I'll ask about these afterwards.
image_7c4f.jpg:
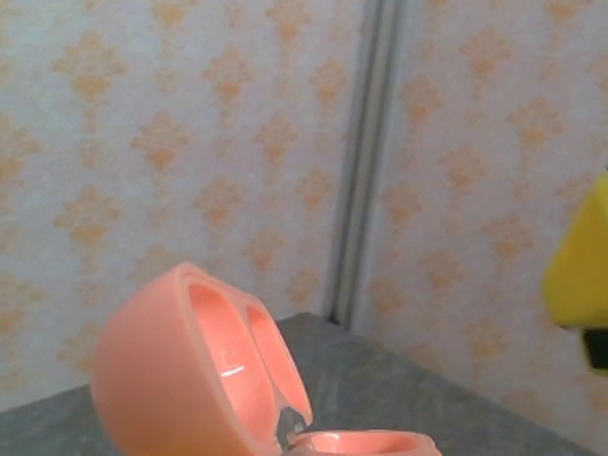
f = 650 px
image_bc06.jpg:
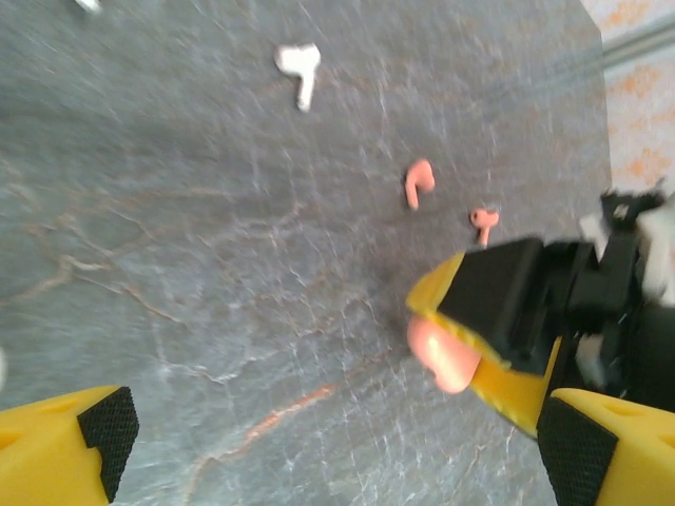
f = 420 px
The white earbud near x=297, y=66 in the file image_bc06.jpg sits 0.21 m from the camera.
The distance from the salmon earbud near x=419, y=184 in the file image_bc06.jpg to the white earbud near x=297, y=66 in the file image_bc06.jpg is 0.11 m.
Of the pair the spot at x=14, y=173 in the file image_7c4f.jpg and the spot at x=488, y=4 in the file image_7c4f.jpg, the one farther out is the spot at x=488, y=4 in the file image_7c4f.jpg.
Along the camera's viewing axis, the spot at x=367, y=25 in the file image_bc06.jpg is 0.27 m out.
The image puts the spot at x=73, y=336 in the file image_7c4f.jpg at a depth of 0.59 m.
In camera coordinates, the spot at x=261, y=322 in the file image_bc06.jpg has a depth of 0.19 m.
